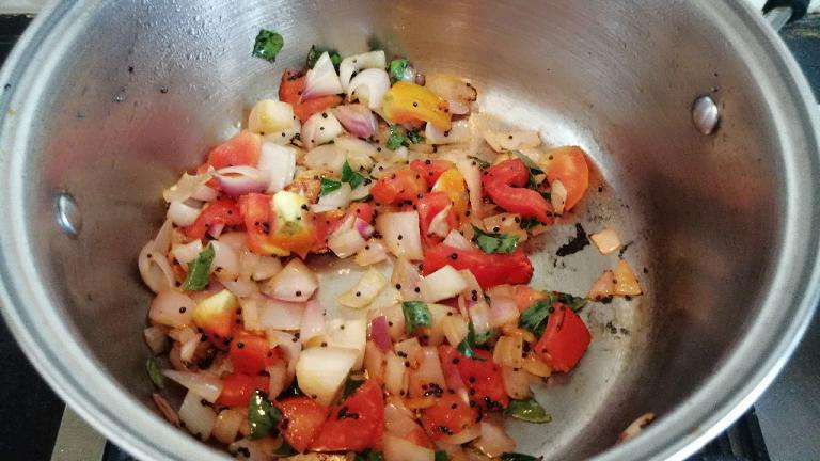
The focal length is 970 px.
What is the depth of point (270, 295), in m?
0.345
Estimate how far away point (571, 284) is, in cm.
36.2
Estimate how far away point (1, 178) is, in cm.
28.3
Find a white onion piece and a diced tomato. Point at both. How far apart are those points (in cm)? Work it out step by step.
White onion piece: pixel (198, 383), depth: about 31.7 cm
Diced tomato: pixel (481, 265), depth: about 34.7 cm
Offset across the image: about 10.2 cm
Depth offset = 34.7 - 31.7 = 3.0 cm
Straight-line distance = sqrt(offset across the image^2 + depth offset^2) = sqrt(10.2^2 + 3.0^2) = 10.6 cm
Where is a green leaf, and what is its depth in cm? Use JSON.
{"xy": [262, 415], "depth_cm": 30.9}
